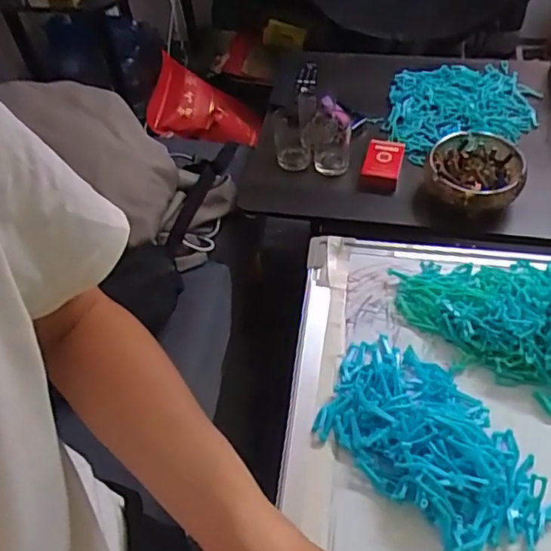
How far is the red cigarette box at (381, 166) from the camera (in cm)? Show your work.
Edge pixels: (387, 140), (376, 193)
Actual size ≈ 8.7 cm
Apparent size = √((387 − 376)² + (193 − 140)²) = 54 px
Focal length ≈ 580 px
Distance = focal length × actual size ÷ apparent size = 580 × 8.7 ÷ 54 = 93.4 cm
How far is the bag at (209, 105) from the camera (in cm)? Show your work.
Edge pixels: (157, 79), (256, 144)
Actual size ≈ 31.5 cm
Apparent size = √((256 − 157)² + (144 − 79)²) = 118 px
Distance = focal length × actual size ÷ apparent size = 580 × 31.5 ÷ 118 = 154.8 cm
